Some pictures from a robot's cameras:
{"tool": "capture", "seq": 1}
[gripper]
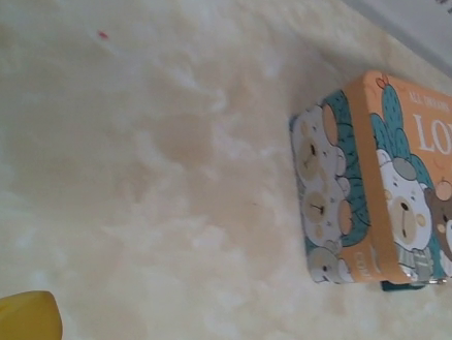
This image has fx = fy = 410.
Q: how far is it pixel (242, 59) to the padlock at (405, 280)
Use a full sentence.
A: The estimated distance from the padlock at (405, 280) to pixel (242, 59) is 18 centimeters.
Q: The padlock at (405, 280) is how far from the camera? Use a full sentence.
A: Measured from the camera, the padlock at (405, 280) is 21 centimeters away.
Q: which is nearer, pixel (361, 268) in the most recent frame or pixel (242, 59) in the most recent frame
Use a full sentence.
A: Comparing how far pixel (361, 268) in the most recent frame and pixel (242, 59) in the most recent frame are from the camera, the nearer is pixel (361, 268) in the most recent frame.
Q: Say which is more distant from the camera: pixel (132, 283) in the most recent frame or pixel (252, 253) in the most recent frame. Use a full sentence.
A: Between pixel (132, 283) in the most recent frame and pixel (252, 253) in the most recent frame, the more distant from the lens is pixel (252, 253) in the most recent frame.
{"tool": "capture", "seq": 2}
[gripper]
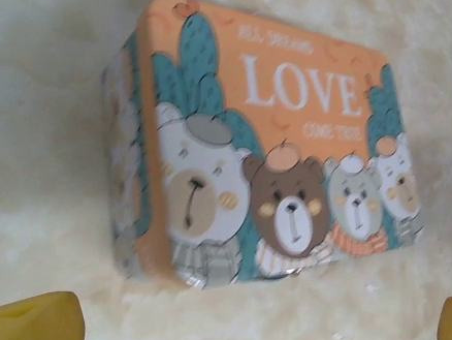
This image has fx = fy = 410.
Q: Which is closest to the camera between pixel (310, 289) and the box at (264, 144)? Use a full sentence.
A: Of the box at (264, 144) and pixel (310, 289), the one nearer the lens is the box at (264, 144).
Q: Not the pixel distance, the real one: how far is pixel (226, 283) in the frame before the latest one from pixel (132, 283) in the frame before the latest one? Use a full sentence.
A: Between pixel (226, 283) in the frame before the latest one and pixel (132, 283) in the frame before the latest one, the distance is 5 centimeters.
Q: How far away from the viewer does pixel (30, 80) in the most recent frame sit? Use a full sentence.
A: Relative to the camera, pixel (30, 80) in the most recent frame sits at a depth of 21 centimeters.
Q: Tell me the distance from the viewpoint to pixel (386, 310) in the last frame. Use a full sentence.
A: The camera depth at pixel (386, 310) in the last frame is 32 centimeters.
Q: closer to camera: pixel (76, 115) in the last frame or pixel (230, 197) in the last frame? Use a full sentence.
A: Looking at pixel (76, 115) in the last frame and pixel (230, 197) in the last frame, what sits nearer the lens is pixel (230, 197) in the last frame.
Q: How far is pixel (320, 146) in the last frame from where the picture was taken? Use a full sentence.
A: Relative to the camera, pixel (320, 146) in the last frame sits at a depth of 21 centimeters.
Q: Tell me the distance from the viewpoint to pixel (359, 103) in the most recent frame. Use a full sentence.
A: Pixel (359, 103) in the most recent frame is at a depth of 24 centimeters.
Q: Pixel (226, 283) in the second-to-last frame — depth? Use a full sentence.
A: Measured from the camera, pixel (226, 283) in the second-to-last frame is 23 centimeters away.
